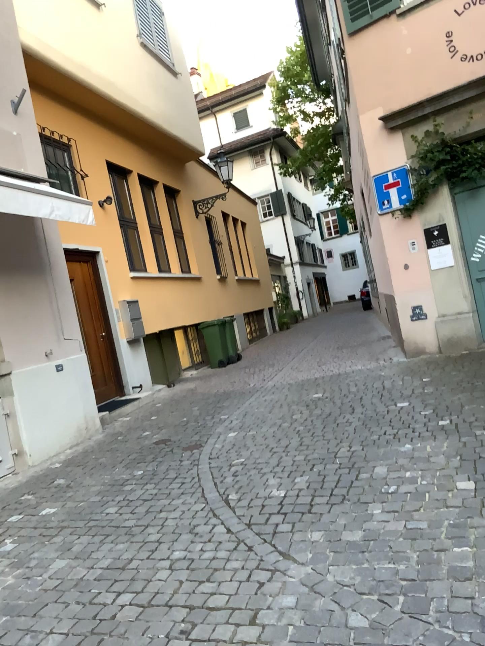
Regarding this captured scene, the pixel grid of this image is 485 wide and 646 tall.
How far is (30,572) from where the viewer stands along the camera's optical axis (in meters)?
3.03

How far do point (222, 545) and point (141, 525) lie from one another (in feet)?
2.34

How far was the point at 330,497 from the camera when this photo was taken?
132 inches

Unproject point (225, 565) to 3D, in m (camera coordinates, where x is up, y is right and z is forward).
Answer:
(-1.28, -0.08, 2.77)

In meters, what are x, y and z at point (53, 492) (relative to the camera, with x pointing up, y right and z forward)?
(-1.44, -1.54, 4.41)

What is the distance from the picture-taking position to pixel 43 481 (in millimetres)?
4727

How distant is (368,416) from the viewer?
4.93m

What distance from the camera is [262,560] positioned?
109 inches

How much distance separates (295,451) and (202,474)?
77cm

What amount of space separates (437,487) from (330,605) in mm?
1219

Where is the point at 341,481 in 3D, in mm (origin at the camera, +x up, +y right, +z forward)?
(-1099, 659, 3559)

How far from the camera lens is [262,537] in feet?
9.88

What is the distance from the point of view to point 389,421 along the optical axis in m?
4.65

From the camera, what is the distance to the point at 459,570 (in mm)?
2350

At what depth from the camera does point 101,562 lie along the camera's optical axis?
9.90ft
